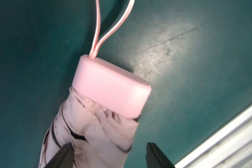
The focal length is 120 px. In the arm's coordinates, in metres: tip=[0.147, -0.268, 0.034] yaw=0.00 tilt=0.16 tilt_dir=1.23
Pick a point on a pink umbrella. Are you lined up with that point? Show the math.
Pink umbrella: at (98, 128)
Where the gripper would land: (110, 146)
Gap right in the picture ≈ -0.009 m
Gap up in the picture ≈ 0.018 m
Picture right, in the arm's axes = (cos(yaw), sin(yaw)) = (cos(0.00), sin(0.00)) = (1.000, 0.000)
Picture up, in the arm's axes = (-sin(yaw), cos(yaw)) = (0.000, 1.000)
Move = gap right * picture right + gap up * picture up = -0.009 * (1.000, 0.000) + 0.018 * (0.000, 1.000) = (-0.009, 0.018) m
Target = tip + move = (0.147, -0.268) + (-0.009, 0.018) = (0.138, -0.250) m
Distance to move = sqrt((-0.009)^2 + 0.018^2) = 0.02012 m
Lined up (within 0.02 m)? 0.02012 >= 0.02, so no
